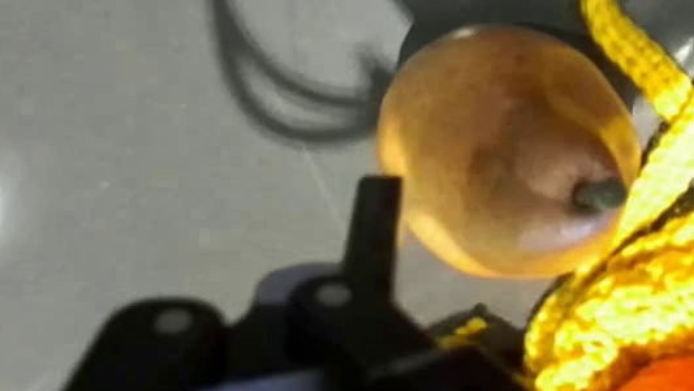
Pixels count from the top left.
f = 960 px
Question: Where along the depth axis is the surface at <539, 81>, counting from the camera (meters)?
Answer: approximately 0.200 meters

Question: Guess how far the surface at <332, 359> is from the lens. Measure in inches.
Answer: approximately 4.3 inches

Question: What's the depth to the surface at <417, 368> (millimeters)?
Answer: approximately 99 millimeters

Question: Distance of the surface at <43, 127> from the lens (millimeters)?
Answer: approximately 318 millimeters

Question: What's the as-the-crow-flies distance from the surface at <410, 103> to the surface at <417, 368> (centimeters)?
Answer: approximately 12.1 centimeters

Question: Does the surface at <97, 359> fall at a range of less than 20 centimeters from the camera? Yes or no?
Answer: yes

